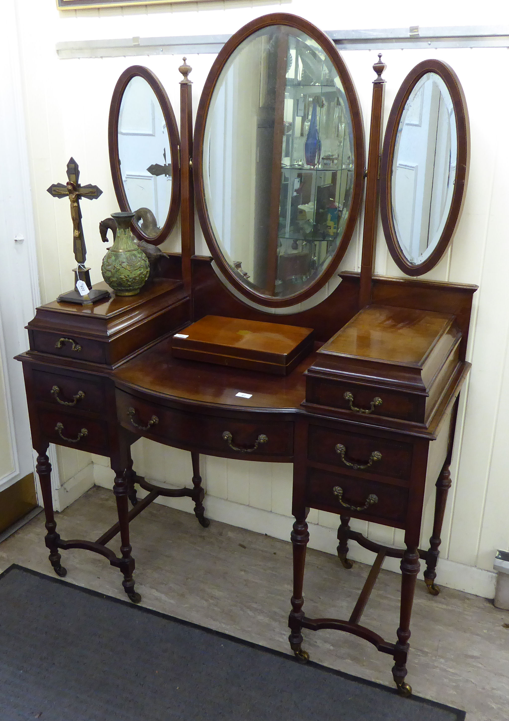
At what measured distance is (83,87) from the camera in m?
2.51

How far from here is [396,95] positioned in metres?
2.01

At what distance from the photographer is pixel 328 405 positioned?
1.82 metres

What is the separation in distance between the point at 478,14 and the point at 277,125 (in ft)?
2.19

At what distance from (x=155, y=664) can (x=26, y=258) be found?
62.0 inches

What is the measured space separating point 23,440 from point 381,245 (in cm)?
169

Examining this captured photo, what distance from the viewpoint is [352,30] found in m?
2.03

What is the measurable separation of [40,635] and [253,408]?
115 centimetres

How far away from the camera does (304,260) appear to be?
2248 mm

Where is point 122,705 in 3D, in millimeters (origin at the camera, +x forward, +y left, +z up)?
(1972, 399, -1042)

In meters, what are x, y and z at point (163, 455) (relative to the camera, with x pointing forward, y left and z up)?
(2.89, 0.40, -0.42)

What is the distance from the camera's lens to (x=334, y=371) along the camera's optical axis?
1.77m

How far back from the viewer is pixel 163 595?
2.42m

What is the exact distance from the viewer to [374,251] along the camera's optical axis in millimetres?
2197

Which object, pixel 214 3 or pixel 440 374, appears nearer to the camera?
pixel 440 374

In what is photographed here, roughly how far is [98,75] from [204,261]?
82 cm

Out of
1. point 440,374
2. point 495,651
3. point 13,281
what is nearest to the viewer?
point 440,374

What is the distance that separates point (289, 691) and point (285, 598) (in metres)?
0.42

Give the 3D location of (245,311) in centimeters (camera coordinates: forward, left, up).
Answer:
(242, 3, 18)

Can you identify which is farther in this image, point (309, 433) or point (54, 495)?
point (54, 495)

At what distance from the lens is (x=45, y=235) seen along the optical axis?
8.59ft

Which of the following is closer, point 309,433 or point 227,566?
point 309,433

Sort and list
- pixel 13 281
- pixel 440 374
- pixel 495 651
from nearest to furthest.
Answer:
pixel 440 374, pixel 495 651, pixel 13 281
